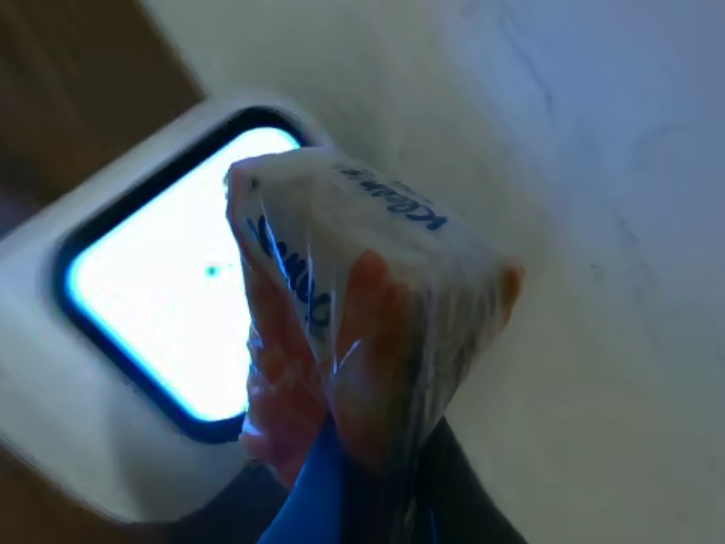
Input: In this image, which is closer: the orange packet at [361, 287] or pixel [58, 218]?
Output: the orange packet at [361, 287]
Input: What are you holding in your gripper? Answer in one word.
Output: Tissues
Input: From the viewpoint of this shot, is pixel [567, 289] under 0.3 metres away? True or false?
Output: true
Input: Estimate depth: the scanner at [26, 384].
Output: 0.126 metres
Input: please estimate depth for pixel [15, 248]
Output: 0.122 metres
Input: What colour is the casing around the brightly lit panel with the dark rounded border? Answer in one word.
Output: White
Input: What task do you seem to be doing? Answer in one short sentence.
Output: Moving a packet of Kleenex tissues over a device with a bright, glowing panel, perhaps to scan it.
